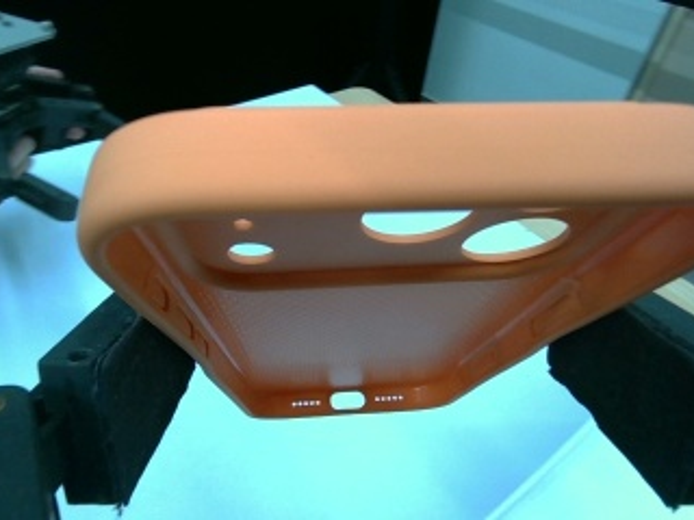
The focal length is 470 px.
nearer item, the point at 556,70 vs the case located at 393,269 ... case located at 393,269
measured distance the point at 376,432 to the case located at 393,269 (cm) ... 26.9
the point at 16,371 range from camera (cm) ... 33.4
